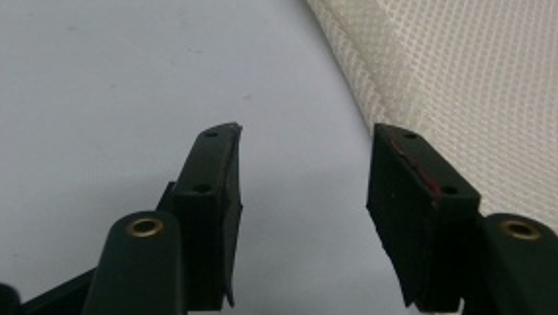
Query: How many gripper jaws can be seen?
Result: Two gripper jaws can be seen.
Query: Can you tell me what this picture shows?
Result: It shows a dark gripper held open above a smooth pale surface, with a cream-coloured textured material lying on the right.
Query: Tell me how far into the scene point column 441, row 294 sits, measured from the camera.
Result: approx. 78 millimeters
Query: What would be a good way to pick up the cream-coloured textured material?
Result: Pinch it gently by its near edge and lift slowly, so that it doesn't snag or slip.
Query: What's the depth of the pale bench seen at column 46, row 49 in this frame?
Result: approx. 161 millimeters
